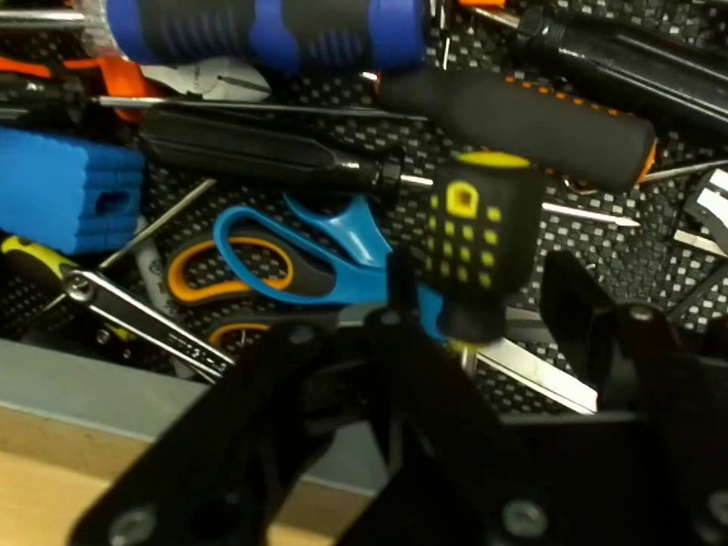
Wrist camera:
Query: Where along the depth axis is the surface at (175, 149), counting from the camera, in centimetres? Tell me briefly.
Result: Measured from the camera, the surface at (175, 149) is 26.7 cm away.
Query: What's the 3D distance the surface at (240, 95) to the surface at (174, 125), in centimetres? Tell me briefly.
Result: The distance separating the surface at (240, 95) and the surface at (174, 125) is roughly 3.3 cm.
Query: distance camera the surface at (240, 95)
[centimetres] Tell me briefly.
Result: The surface at (240, 95) lies at roughly 26.7 cm from the camera.
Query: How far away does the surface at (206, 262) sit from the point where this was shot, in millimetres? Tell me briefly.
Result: Along the camera's viewing axis, the surface at (206, 262) is 307 mm out.
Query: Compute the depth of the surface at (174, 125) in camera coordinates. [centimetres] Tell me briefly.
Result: Looking through the camera, the surface at (174, 125) is about 26.5 cm away.
